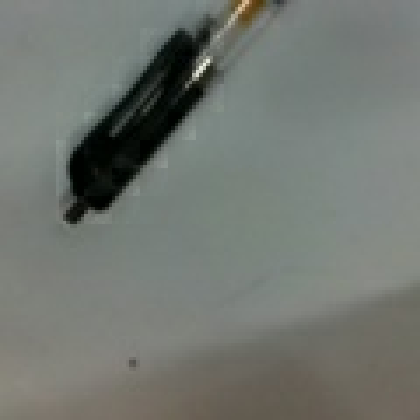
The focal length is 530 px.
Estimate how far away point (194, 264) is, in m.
0.159
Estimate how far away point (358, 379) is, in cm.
17.5
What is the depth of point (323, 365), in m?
0.174
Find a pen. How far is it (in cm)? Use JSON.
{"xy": [134, 134], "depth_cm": 13.7}
